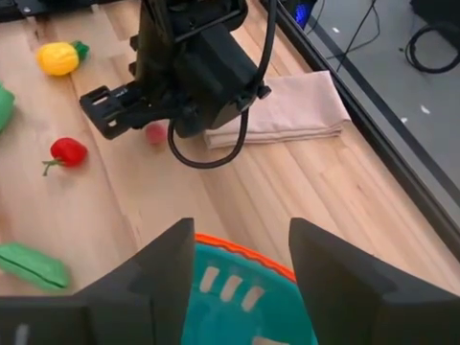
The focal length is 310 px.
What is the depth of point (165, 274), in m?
0.066
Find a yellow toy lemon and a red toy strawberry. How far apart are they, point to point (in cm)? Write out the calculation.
Yellow toy lemon: at (60, 56), depth ≈ 45.0 cm
Red toy strawberry: at (69, 151), depth ≈ 39.4 cm
Offset across the image ≈ 15.0 cm
Depth offset = 45.0 - 39.4 = 5.6 cm
Total distance = √(offset across the image² + depth offset²) = √(15.0² + 5.6²) = 16.0 cm
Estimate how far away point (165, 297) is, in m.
0.065
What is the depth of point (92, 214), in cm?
38.8
